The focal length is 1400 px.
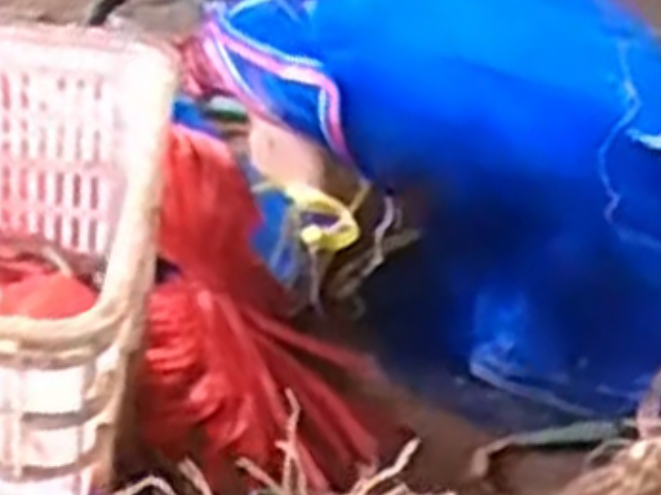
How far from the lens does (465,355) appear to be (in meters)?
1.125

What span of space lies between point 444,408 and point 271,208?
0.248 metres

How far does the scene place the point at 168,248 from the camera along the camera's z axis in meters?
1.026

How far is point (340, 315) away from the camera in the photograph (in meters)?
1.195

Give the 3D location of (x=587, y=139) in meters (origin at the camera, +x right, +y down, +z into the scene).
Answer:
(0.195, -0.082, 1.069)

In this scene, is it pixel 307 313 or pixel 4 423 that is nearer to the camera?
pixel 4 423

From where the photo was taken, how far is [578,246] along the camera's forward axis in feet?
3.541

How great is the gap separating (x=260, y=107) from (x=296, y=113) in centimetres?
3.7

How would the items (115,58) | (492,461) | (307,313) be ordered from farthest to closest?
(307,313) > (492,461) > (115,58)

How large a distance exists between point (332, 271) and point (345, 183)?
8.1cm

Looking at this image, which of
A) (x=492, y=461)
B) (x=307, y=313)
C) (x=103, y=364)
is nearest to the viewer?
(x=103, y=364)

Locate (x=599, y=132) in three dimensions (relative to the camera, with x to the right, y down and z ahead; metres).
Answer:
(0.201, -0.087, 1.058)

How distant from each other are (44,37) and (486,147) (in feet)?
1.161

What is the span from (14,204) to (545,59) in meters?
0.421

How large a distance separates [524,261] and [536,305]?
3.5 centimetres

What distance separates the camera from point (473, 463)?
1.067 meters

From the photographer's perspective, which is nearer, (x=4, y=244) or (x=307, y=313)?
(x=4, y=244)

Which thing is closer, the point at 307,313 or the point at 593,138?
the point at 593,138

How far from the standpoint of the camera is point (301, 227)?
1.148 metres

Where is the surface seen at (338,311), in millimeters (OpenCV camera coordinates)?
(6, 54, 1192)

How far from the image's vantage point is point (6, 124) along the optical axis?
1007 millimetres

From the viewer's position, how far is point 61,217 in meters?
1.028

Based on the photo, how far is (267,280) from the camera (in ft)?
3.871
